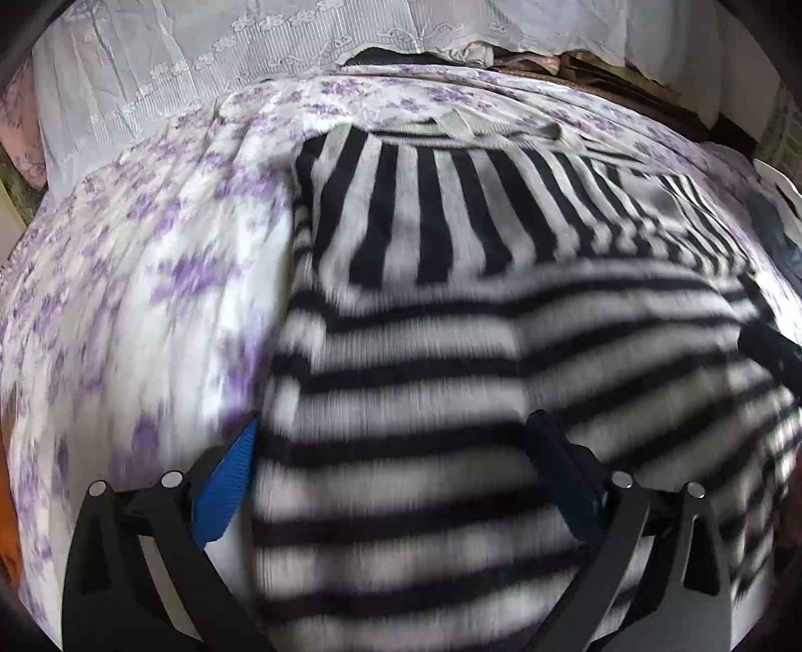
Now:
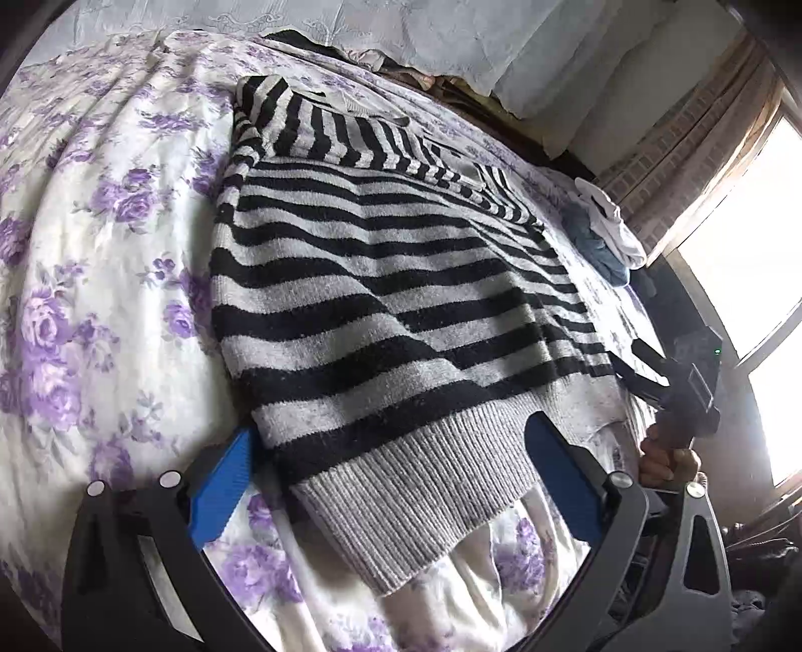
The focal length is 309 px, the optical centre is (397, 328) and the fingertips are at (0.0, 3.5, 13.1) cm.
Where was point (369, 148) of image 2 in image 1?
[524, 226]
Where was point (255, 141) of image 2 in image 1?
[311, 297]
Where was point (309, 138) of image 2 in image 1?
[409, 248]
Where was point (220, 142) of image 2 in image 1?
[261, 305]
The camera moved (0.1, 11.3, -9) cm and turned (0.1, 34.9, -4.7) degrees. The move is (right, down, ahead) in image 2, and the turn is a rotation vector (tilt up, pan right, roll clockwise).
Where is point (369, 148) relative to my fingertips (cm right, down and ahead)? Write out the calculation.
Match in image 1: (524, 226)
Lens distortion: too large to triangulate
Estimated depth: about 24.7 cm
Right of the camera: about -2.5 cm
Down from the camera: about -16.5 cm
From the fingertips = (right, down, depth) - fingertips = (-2.5, -16.5, 24.7) - (0.0, 3.5, 13.1) = (-2.5, -20.0, 11.6) cm
Between the fingers? no
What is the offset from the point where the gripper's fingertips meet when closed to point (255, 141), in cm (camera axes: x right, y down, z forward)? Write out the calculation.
Match in image 1: (311, 297)
Lens distortion: too large to triangulate
Estimated depth: about 16.9 cm
Right of the camera: about -9.8 cm
Down from the camera: about -13.0 cm
From the fingertips = (right, down, depth) - fingertips = (-9.8, -13.0, 16.9) - (0.0, 3.5, 13.1) = (-9.8, -16.5, 3.8) cm
Between the fingers? no
